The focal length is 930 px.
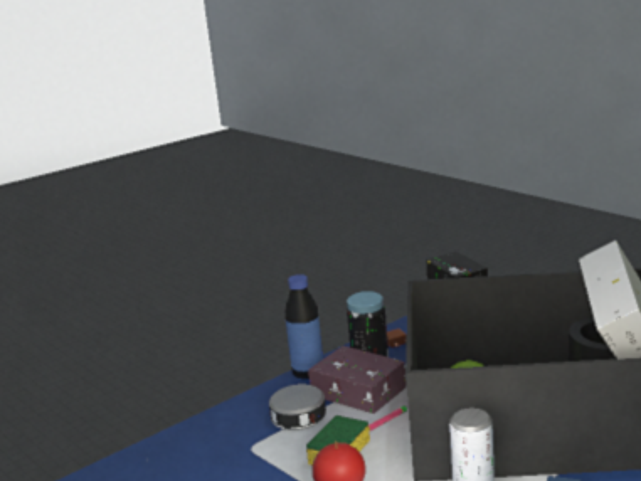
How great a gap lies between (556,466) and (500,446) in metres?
0.08

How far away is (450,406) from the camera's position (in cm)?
121.5

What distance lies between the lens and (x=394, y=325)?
172.1 centimetres

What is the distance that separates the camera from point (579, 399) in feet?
3.92

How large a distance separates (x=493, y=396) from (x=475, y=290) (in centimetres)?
29.4

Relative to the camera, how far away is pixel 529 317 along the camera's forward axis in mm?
1478

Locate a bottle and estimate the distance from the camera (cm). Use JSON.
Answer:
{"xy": [301, 328], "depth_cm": 153.5}

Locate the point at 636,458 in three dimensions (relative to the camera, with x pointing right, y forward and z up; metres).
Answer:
(0.428, 1.219, -0.298)

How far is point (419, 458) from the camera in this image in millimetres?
1248

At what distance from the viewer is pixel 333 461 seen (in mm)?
1226

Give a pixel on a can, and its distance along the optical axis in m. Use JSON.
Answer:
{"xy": [473, 461], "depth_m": 1.144}

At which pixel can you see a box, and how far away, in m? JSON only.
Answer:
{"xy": [359, 379], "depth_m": 1.448}

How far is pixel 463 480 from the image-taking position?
1.16 meters

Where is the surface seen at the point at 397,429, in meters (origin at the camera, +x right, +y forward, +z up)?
(0.117, 1.390, -0.285)

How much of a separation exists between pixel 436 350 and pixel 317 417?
0.23m

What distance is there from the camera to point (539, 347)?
4.906 feet
